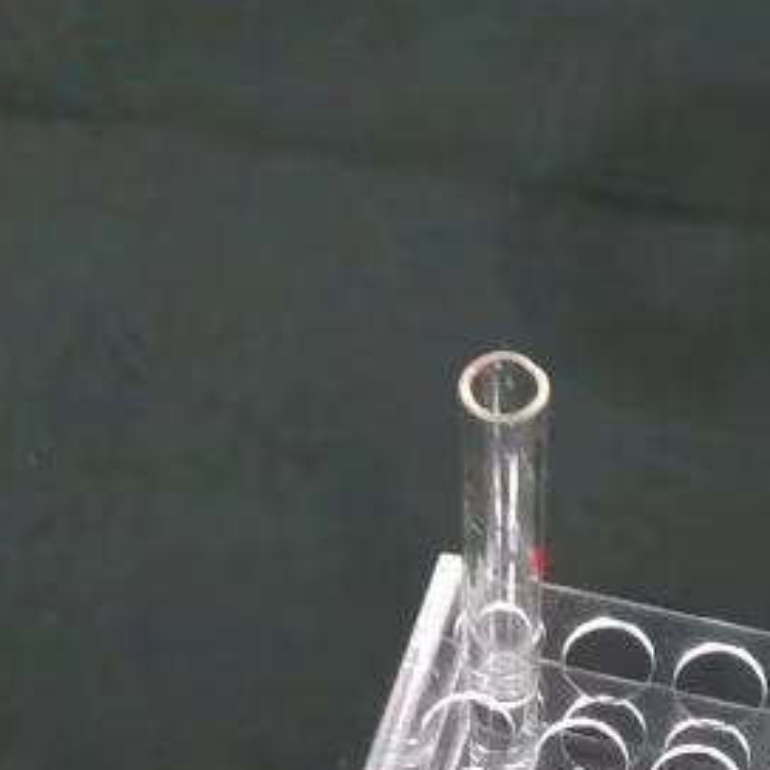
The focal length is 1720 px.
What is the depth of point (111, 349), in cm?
51.4
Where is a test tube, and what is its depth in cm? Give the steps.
Position in the image: (505, 397)
Endpoints: (465, 527), (544, 527)
Size in the image = 544 - 465 = 79 px
True size ≈ 1.5 cm
Distance = focal length · true size / size in the image = 1720 · 1.5 / 79 = 32.7 cm
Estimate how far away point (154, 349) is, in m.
0.51
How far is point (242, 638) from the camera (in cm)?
45.3
